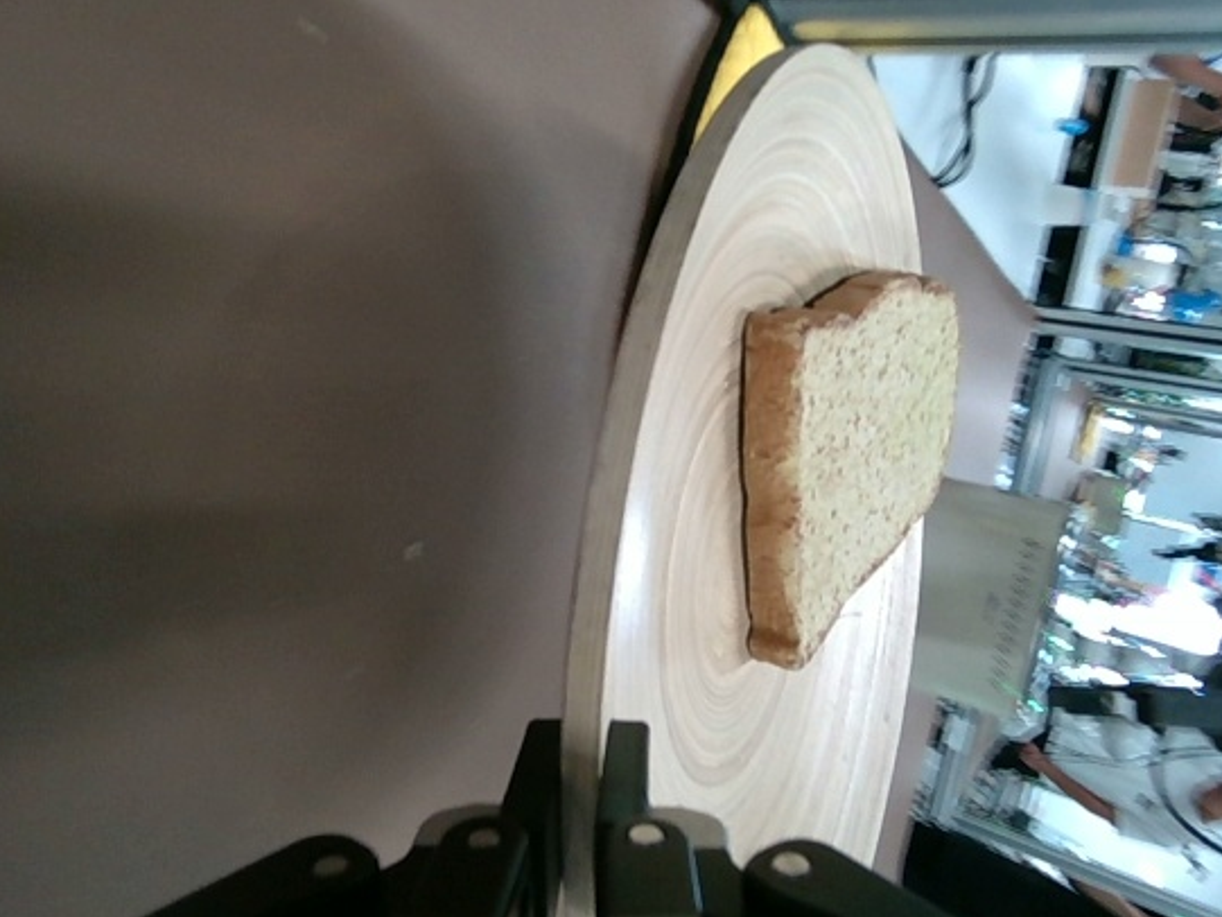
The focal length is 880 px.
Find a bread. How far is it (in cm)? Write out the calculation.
Location: (848, 455)
Edges: (849, 276), (849, 599)
Size in the image = 599 − 276 = 323 px
Physical size ≈ 10.1 cm
Depth = focal length × physical size ÷ size in the image = 880 × 10.1 ÷ 323 = 27.5 cm
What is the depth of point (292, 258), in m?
0.264
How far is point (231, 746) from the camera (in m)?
0.283
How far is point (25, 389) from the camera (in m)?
0.209
